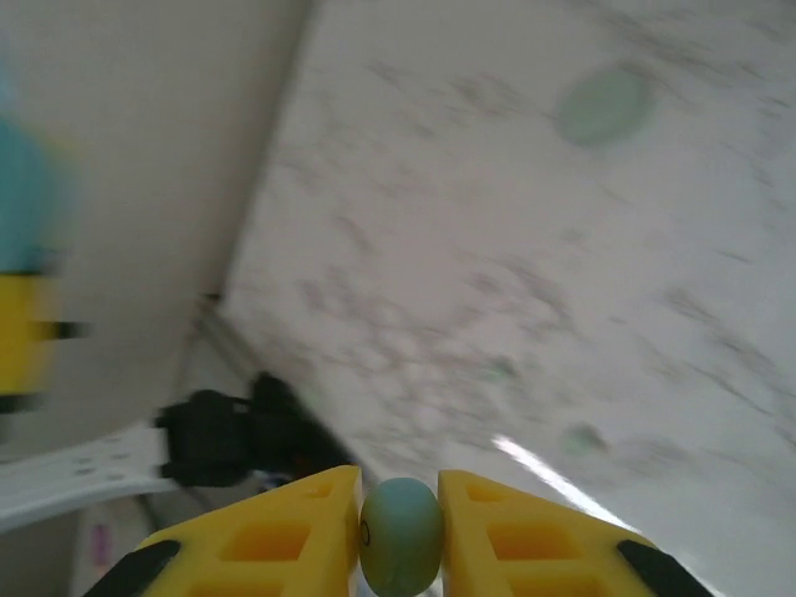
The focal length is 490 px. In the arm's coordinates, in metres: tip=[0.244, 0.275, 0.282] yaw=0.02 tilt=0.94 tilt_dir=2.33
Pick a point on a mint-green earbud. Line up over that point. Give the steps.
Mint-green earbud: at (401, 535)
Where the gripper would land: (400, 488)
Gap right in the picture ≈ 0.009 m
Gap up in the picture ≈ -0.005 m
Picture right, in the arm's axes = (cos(yaw), sin(yaw)) = (cos(0.02), sin(0.02)) = (1.000, 0.020)
Picture up, in the arm's axes = (-sin(yaw), cos(yaw)) = (-0.020, 1.000)
Move = gap right × picture right + gap up × picture up = 0.009 × (1.000, 0.020) + (-0.005) × (-0.020, 1.000) = (0.009, -0.005) m
Target = tip + move = (0.244, 0.275) + (0.009, -0.005) = (0.253, 0.270) m
Distance to move = √(0.009² + (-0.005)²) = 0.010 m
Lined up to begin with (within 0.02 m)? 0.010 < 0.02, so yes
